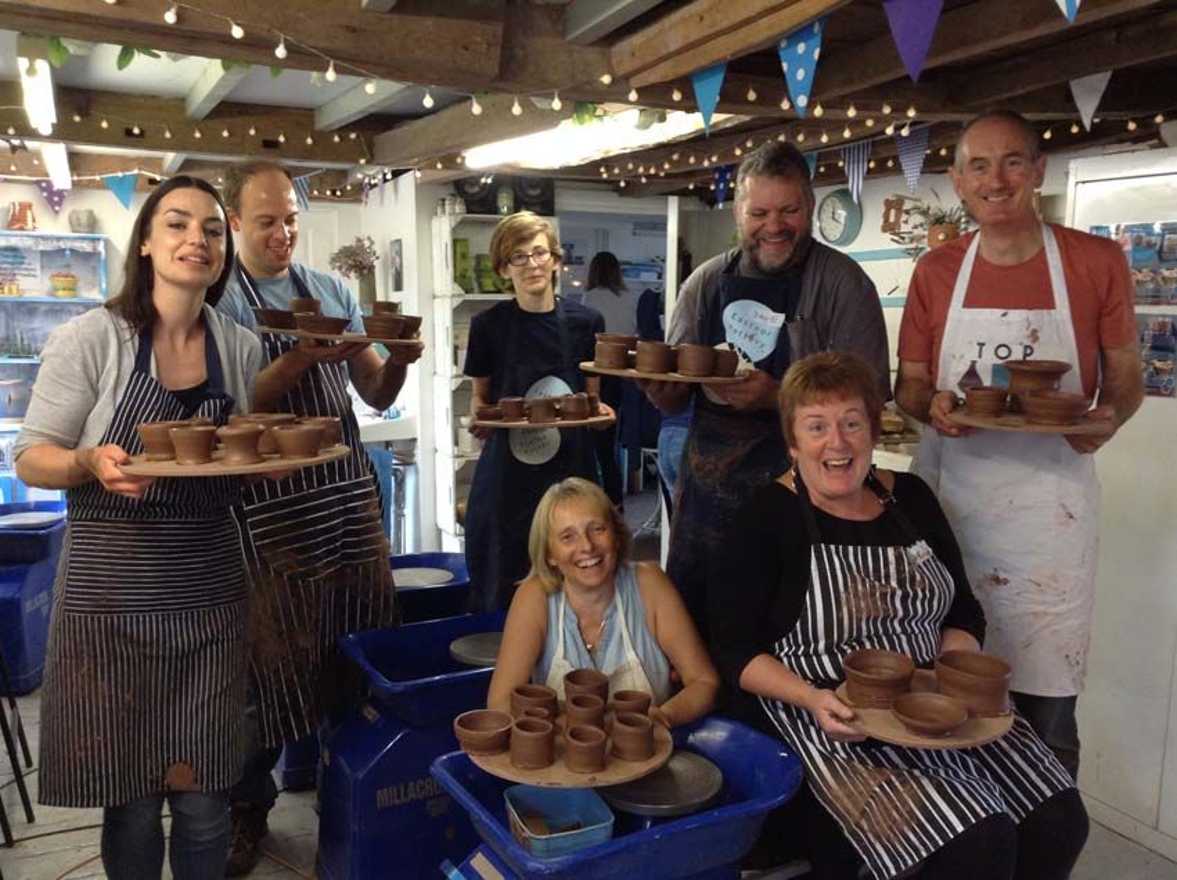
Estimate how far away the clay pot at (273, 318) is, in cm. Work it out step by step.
Edges: (255, 317), (296, 321)
Physical span ≈ 10.0 cm
Span in pixels = √((296 − 255)² + (321 − 317)²) = 41 px
Focal length ≈ 940 px
Distance from the camera = focal length × physical span / span in pixels = 940 × 10.0 / 41 = 229.3 cm
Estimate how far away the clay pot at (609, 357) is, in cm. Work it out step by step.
Edges: (594, 356), (629, 356)
Physical span ≈ 9.3 cm
Span in pixels = 629 − 594 = 35 px
Distance from the camera = focal length × physical span / span in pixels = 940 × 9.3 / 35 = 249.8 cm
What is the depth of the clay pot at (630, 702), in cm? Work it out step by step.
Edges: (608, 700), (651, 703)
Physical span ≈ 8.2 cm
Span in pixels = √((651 − 608)² + (703 − 700)²) = 43 px
Distance from the camera = focal length × physical span / span in pixels = 940 × 8.2 / 43 = 179.3 cm
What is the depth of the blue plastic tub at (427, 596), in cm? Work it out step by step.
Edges: (396, 587), (469, 587)
Physical span ≈ 23.6 cm
Span in pixels = 469 − 396 = 73 px
Distance from the camera = focal length × physical span / span in pixels = 940 × 23.6 / 73 = 303.9 cm
